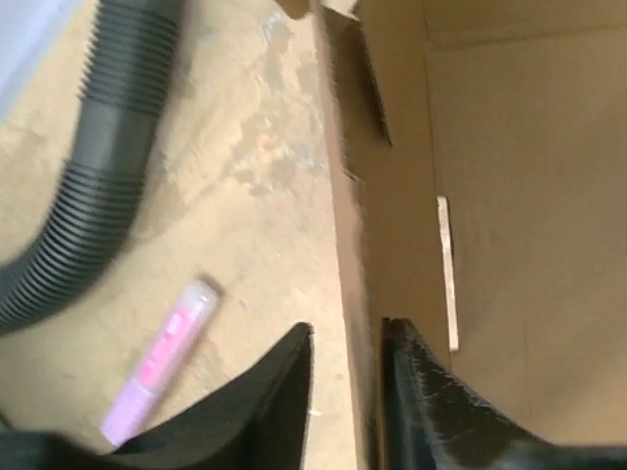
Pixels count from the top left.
hand lateral shift for the pink marker located at (163, 361): Left: 13 cm.
